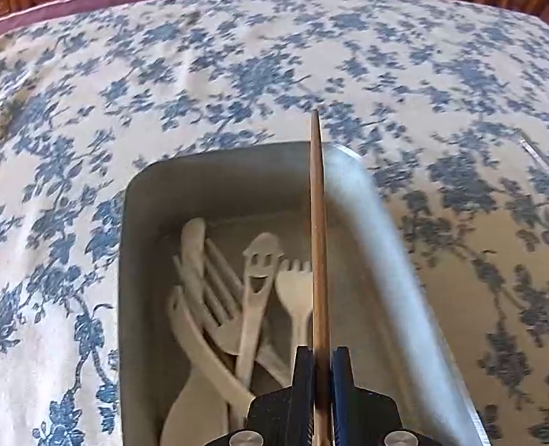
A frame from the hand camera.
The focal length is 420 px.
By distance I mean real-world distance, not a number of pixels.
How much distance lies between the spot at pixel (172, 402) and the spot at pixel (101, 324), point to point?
Approximately 2.5 inches.
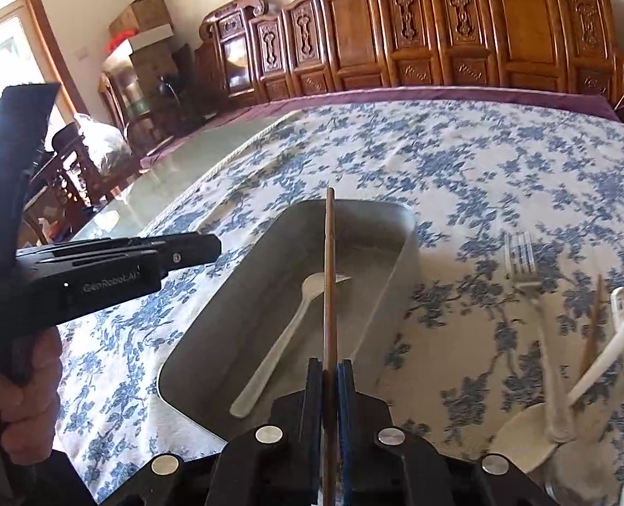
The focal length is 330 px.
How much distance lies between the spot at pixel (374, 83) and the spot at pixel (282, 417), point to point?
Approximately 56.7 inches.
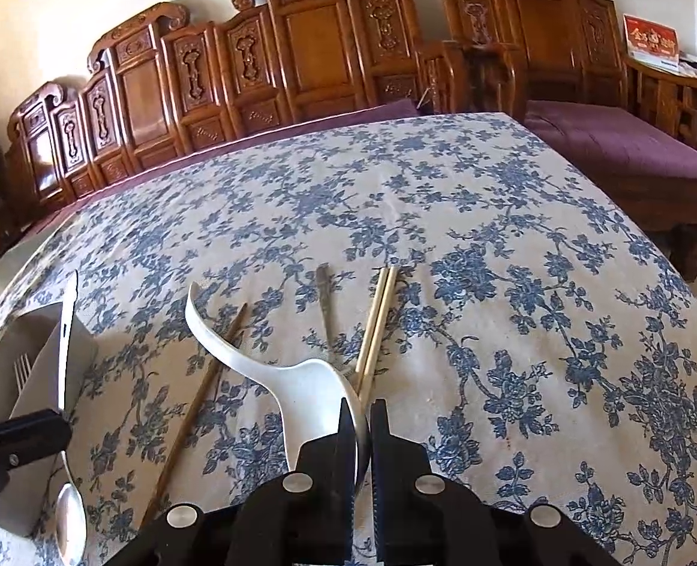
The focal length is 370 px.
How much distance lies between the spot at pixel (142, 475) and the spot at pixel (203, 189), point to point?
Approximately 18.0 inches.
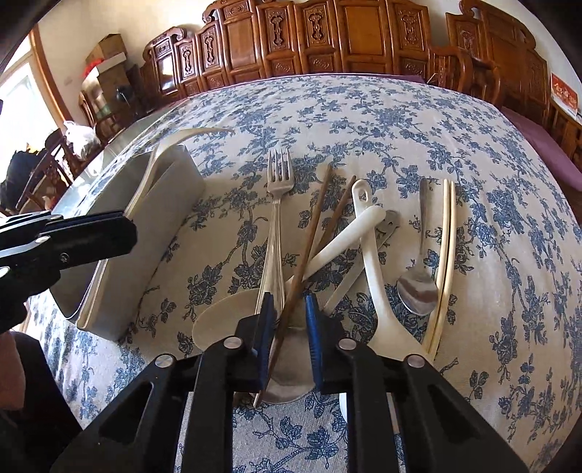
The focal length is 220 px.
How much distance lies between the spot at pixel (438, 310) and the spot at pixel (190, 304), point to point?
Approximately 6.9 inches.
